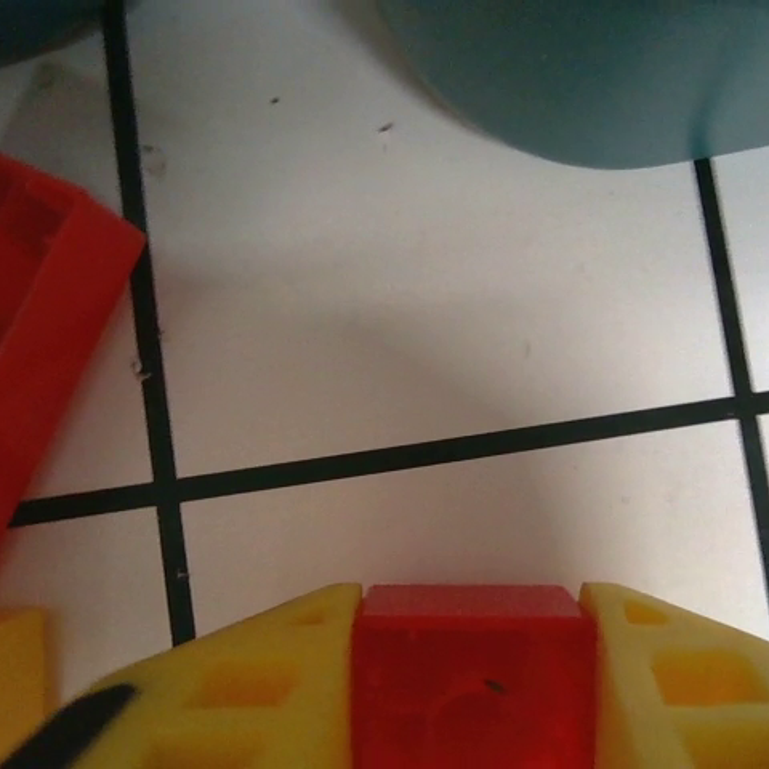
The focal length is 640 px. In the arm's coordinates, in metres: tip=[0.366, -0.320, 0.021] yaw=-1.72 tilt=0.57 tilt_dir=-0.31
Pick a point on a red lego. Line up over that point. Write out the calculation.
Red lego: pixel (470, 676)
Spot straight below the gripper: (467, 619)
Error right in the image ≈ 0.000 m
Error up in the image ≈ -0.004 m
Image right, in the arm's axes = (cos(yaw), sin(yaw)) = (cos(-1.72), sin(-1.72)) = (-0.149, -0.989)
Image up, in the arm's axes = (-sin(yaw), cos(yaw)) = (0.989, -0.149)
Move = error right × image right + error up × image up = 0.000 × (-0.149, -0.989) + (-0.004) × (0.989, -0.149) = (-0.004, 0.001) m
Target = tip + move = (0.366, -0.320) + (-0.004, 0.001) = (0.362, -0.319) m
Length of the move = √((-0.004)² + 0.001²) = 0.004 m
Lined up already (within 0.02 m)? 0.004 < 0.02, so yes
